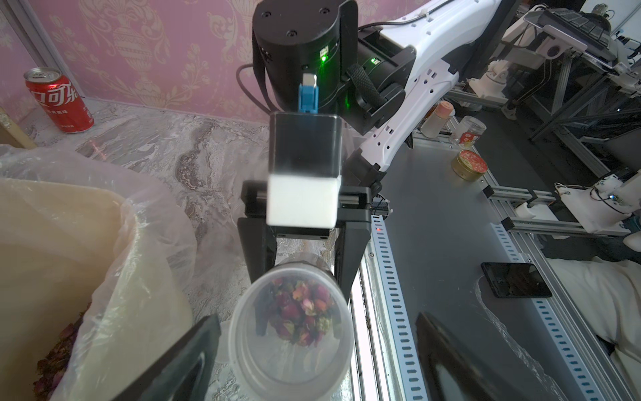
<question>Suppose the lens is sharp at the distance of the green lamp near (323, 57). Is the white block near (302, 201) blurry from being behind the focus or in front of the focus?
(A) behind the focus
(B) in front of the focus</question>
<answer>B</answer>
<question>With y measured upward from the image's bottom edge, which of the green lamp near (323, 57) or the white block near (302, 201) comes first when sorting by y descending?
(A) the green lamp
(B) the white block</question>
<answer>A</answer>
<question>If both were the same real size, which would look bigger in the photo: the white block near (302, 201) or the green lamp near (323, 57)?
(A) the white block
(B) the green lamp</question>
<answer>A</answer>
